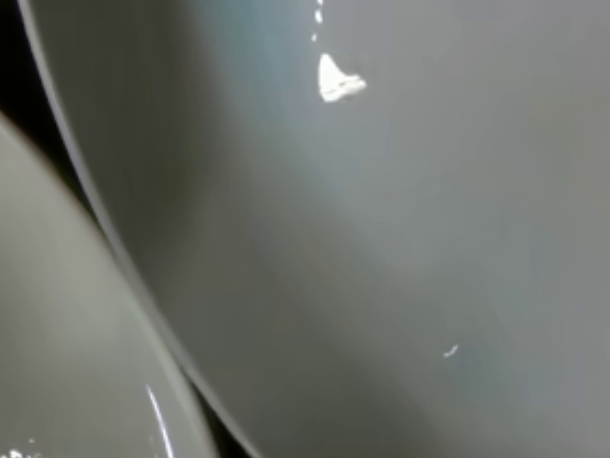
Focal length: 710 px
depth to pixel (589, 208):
78 millimetres
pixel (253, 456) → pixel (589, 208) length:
48 millimetres
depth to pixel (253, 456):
87 millimetres
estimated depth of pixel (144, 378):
91 millimetres
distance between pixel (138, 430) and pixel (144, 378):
8 millimetres
